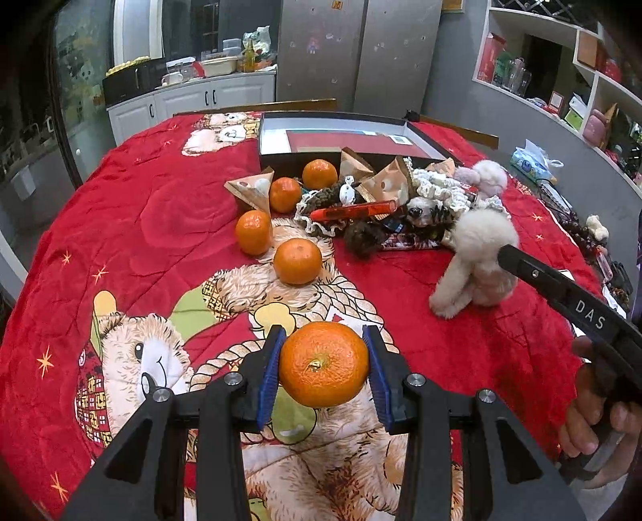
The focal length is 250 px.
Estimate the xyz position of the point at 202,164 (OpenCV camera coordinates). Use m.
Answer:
(-0.184, -0.160, 0.322)

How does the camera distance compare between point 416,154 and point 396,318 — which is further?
point 416,154

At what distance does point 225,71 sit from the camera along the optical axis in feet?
3.904

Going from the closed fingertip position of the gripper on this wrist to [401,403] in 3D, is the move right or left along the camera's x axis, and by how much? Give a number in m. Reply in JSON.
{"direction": "right", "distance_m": 0.026}

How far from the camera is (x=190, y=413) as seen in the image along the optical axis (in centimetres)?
6.2

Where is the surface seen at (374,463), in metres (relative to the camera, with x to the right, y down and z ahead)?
(0.032, 0.119, 0.113)

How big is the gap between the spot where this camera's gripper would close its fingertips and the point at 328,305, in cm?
5.8

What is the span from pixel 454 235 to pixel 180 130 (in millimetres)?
580

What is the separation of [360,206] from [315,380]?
0.155 meters

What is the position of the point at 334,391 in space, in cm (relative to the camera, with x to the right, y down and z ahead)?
(0.5, 4.8, 8.7)

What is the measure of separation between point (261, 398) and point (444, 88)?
1671 millimetres

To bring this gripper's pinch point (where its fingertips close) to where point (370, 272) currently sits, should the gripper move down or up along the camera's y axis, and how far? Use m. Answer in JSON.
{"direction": "up", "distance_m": 0.031}

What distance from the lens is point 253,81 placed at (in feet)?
4.089

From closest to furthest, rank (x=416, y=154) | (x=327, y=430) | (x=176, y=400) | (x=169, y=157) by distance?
(x=176, y=400) < (x=327, y=430) < (x=169, y=157) < (x=416, y=154)

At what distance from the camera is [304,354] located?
3.67 inches

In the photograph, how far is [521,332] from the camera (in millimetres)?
179

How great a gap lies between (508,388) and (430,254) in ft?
0.507

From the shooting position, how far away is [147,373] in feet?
0.419

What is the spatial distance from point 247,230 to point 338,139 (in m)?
0.296

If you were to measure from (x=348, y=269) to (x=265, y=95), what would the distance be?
167.5cm

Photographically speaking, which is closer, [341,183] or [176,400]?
[176,400]

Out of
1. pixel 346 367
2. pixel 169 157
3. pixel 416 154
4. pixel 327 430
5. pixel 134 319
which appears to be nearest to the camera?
pixel 346 367

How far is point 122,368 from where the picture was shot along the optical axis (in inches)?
5.09

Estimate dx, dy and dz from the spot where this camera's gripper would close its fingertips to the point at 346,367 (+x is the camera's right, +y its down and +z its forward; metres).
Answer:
(0.010, 0.004, -0.039)

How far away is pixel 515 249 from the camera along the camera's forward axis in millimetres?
138

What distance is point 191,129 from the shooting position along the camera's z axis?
429 millimetres

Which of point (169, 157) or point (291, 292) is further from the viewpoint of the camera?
point (169, 157)
